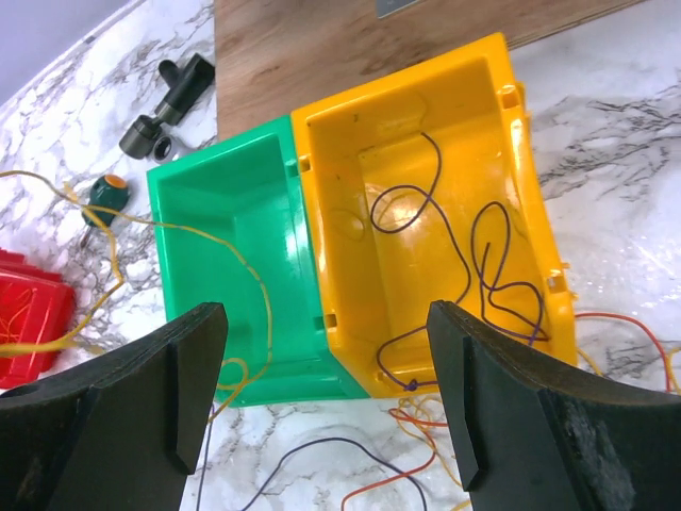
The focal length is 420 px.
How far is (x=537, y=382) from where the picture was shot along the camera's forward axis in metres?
0.076

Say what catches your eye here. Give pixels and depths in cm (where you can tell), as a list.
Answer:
- red bin [32,287]: 43.1 cm
- green bin [213,245]: 34.3 cm
- yellow cable [114,259]

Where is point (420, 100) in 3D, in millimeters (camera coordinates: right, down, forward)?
(44, -88, 235)

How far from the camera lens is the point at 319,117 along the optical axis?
0.240 meters

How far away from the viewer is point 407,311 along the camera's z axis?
11.38 inches

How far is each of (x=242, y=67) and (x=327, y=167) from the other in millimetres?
207

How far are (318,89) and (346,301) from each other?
0.652ft

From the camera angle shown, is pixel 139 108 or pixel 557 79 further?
pixel 139 108

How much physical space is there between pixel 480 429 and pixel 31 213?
0.640m

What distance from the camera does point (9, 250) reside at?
0.556 meters

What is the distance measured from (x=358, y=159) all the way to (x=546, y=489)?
0.856ft

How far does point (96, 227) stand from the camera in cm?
47.7

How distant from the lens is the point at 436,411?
27.8 cm

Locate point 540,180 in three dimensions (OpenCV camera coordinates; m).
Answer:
(0.129, -0.051, 0.272)

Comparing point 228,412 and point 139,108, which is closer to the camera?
point 228,412

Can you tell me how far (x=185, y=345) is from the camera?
110 millimetres

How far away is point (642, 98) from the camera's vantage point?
0.253 metres

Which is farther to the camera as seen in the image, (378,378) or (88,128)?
(88,128)
